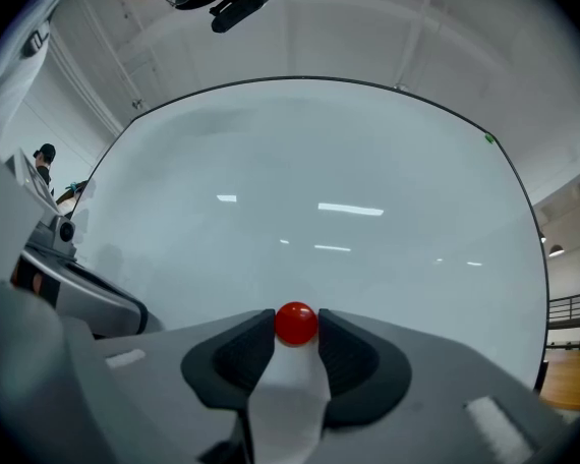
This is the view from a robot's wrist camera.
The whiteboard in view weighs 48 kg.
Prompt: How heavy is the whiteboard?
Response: 48 kg

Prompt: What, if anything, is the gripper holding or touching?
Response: It has a small round red object between its fingertips.

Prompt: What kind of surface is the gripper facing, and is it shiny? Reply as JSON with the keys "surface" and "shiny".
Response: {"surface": "whiteboard", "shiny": true}

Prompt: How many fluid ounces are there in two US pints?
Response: There are 32 US fluid ounces in two US pints.

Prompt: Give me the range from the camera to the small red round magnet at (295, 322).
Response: 10.4 cm

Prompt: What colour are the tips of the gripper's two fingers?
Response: The gripper's fingertips are black.

